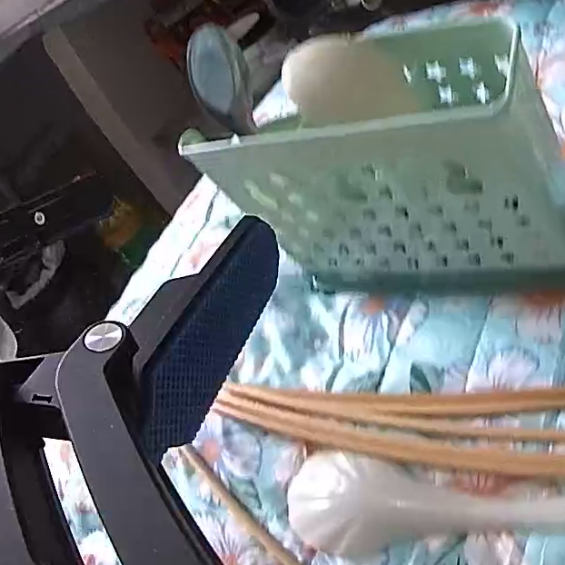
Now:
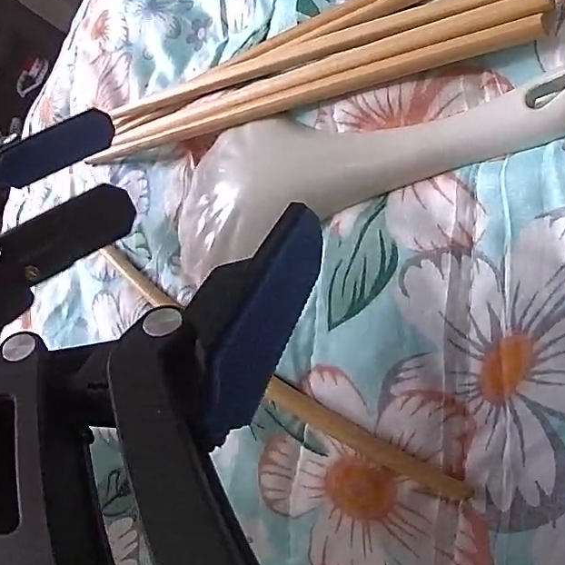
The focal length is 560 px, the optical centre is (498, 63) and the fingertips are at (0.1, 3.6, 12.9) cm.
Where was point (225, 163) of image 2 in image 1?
[341, 475]
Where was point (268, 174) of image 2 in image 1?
[377, 496]
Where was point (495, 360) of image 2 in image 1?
out of view
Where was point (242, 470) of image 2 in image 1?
out of view
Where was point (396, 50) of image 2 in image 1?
[489, 456]
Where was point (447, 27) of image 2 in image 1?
[528, 455]
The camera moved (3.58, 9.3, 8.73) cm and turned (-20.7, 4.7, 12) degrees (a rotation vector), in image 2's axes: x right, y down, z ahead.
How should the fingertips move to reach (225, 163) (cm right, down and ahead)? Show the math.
In image 1: (341, 475)
Lens distortion: too large to triangulate
Depth: about 17.5 cm
Right of the camera: about -9.4 cm
Down from the camera: about 3.5 cm
From the fingertips = (right, down, depth) - fingertips = (-9.4, 3.5, 17.5) - (0.1, 3.6, 12.9) = (-9.5, -0.1, 4.6) cm
Between the fingers? no
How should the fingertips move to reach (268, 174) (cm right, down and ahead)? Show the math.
In image 1: (377, 496)
Lens distortion: too large to triangulate
Depth: about 16.3 cm
Right of the camera: about -7.2 cm
Down from the camera: about 3.5 cm
From the fingertips = (right, down, depth) - fingertips = (-7.2, 3.5, 16.3) - (0.1, 3.6, 12.9) = (-7.3, -0.1, 3.4) cm
Between the fingers? no
